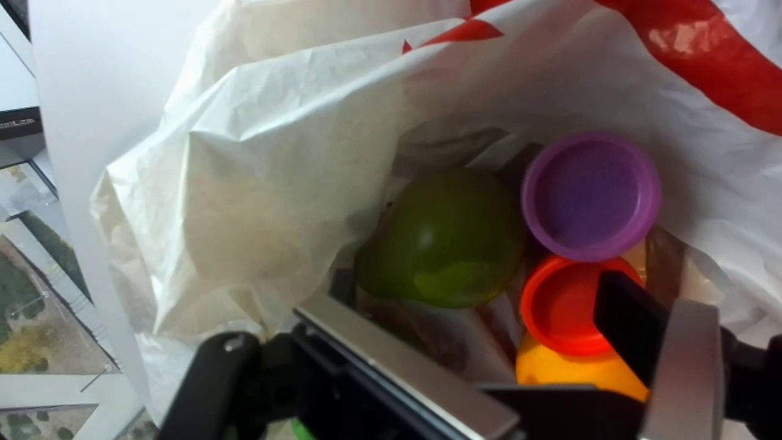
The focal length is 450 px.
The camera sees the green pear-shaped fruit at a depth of 18.0 cm.
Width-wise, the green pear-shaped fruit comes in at 6.5 cm.
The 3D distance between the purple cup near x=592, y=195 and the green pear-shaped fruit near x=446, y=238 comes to 5.8 cm.
